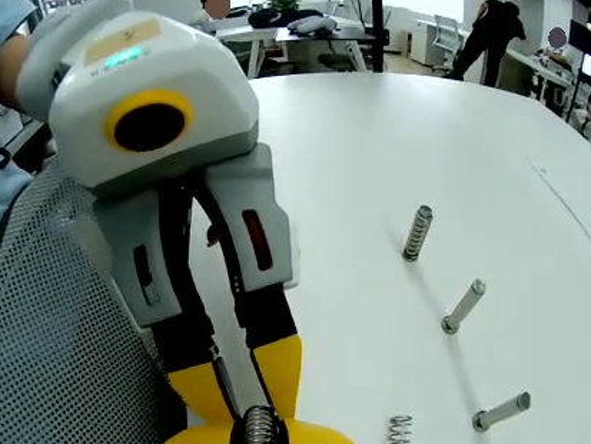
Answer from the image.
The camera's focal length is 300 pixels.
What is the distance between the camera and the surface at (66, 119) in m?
0.066
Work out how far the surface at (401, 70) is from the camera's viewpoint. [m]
3.519
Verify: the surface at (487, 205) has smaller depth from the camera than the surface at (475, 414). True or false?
False.
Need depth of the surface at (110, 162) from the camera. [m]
0.091
